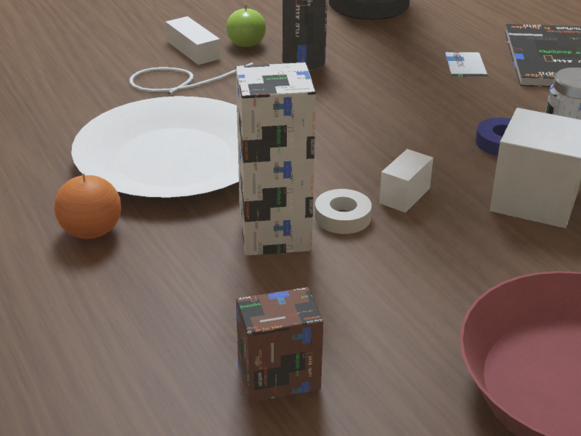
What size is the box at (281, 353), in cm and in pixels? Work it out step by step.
True span ≈ 9.6 cm
Opposite edges: (272, 293), (288, 394)
Span in pixels = √((288 - 272)² + (394 - 293)²) = 102 px
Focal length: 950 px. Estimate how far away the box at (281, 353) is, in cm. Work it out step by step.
Depth = focal length · true span / span in pixels = 950 · 9.6 / 102 = 89.4 cm
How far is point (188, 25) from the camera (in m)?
1.488
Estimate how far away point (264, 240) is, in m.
1.042
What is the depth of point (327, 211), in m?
1.092
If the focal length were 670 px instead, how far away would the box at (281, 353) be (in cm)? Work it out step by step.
Depth = focal length · true span / span in pixels = 670 · 9.6 / 102 = 63.1 cm
